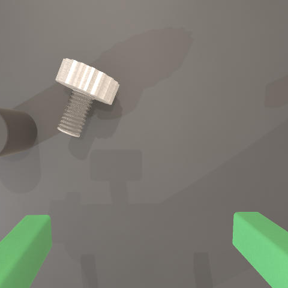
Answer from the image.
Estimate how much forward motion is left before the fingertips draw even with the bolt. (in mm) 51 mm
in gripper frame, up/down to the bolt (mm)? Up by 81 mm
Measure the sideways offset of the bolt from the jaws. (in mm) Left by 35 mm
